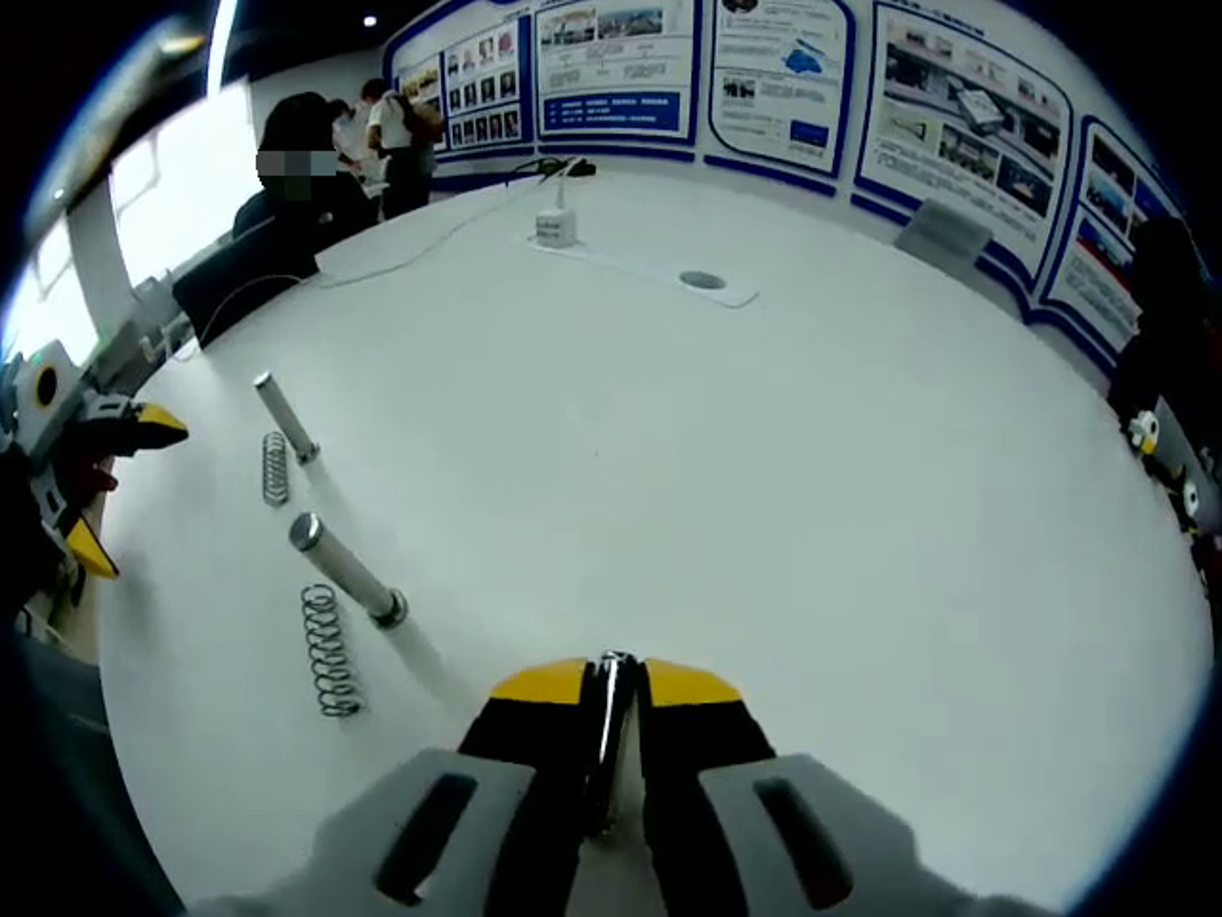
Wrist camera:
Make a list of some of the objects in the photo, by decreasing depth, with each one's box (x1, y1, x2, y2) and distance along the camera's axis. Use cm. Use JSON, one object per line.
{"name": "white power adapter", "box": [535, 168, 577, 248], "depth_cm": 34.7}
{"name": "metal spring", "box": [302, 585, 363, 716], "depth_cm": 10.7}

